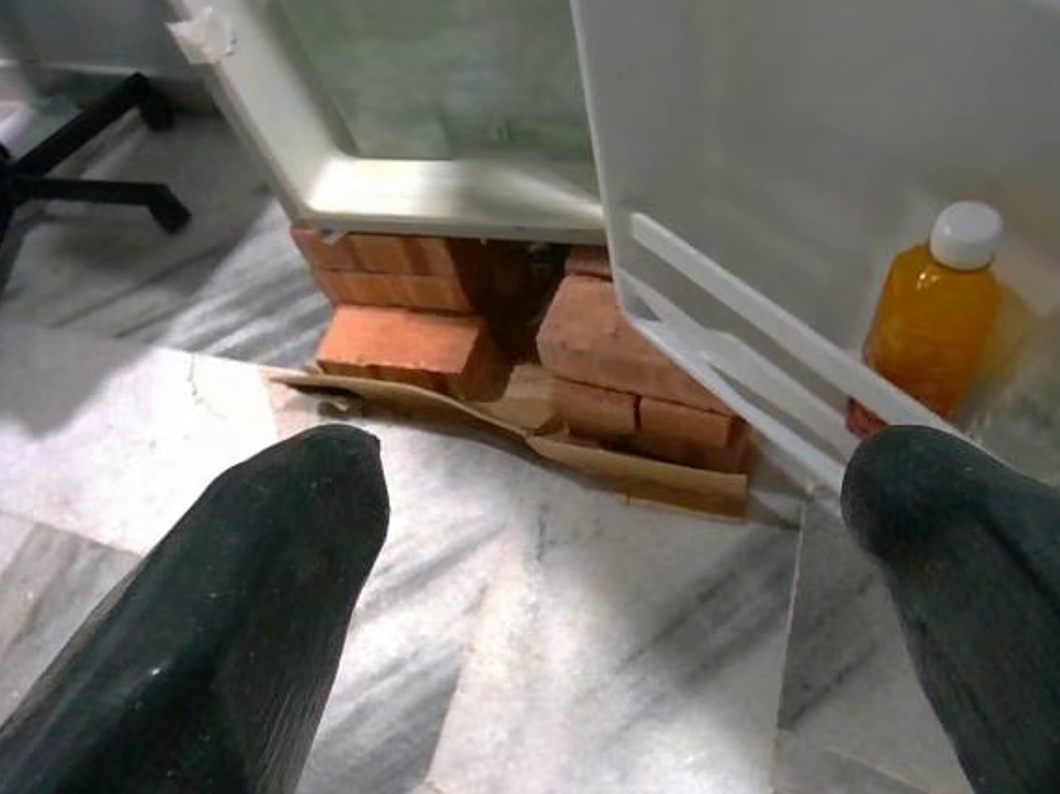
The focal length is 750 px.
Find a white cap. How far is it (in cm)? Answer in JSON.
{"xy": [965, 237], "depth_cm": 35.9}
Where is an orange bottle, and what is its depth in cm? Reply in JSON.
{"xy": [939, 299], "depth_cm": 38.7}
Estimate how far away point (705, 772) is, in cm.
69.2
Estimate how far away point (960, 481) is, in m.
0.08
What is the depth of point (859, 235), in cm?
44.7
